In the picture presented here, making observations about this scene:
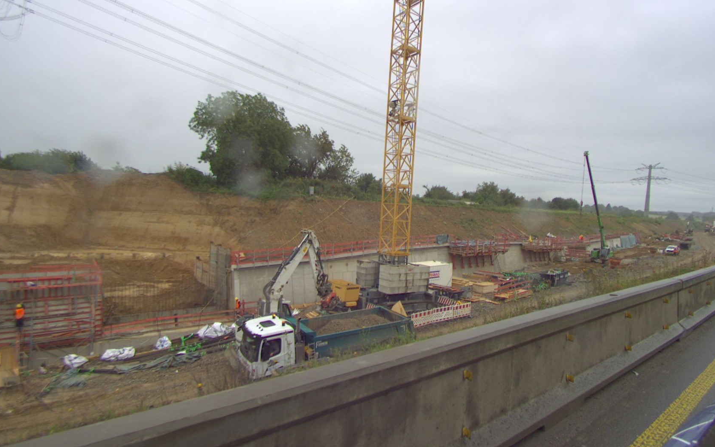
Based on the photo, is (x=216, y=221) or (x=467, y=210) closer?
(x=216, y=221)

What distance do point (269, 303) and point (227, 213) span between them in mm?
34235

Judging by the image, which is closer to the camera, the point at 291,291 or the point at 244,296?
the point at 244,296

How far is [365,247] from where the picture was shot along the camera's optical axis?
158 feet

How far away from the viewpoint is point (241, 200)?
55.9m

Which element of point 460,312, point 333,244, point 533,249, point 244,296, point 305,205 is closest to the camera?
point 460,312

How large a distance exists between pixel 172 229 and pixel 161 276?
8477mm

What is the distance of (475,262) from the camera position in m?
58.9

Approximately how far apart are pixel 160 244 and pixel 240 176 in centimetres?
1640

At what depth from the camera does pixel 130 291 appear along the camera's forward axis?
124 ft

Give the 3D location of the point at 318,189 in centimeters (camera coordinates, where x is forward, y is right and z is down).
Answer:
(5729, -529, -439)

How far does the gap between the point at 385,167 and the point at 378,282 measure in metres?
8.65

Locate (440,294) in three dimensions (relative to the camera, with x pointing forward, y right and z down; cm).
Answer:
(3549, 691, 568)

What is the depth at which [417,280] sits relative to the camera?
3179cm

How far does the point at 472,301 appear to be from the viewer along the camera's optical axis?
123ft

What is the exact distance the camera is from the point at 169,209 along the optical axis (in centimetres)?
5397

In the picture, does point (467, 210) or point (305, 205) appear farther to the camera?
point (467, 210)

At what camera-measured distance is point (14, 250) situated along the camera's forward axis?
41.5 meters

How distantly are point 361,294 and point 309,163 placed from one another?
140 feet

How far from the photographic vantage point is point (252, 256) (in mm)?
38965

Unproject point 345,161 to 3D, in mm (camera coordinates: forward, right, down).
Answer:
(73893, -2007, -10420)

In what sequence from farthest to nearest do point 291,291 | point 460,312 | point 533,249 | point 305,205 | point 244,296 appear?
point 533,249 → point 305,205 → point 291,291 → point 244,296 → point 460,312

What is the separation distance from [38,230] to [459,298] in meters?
44.2
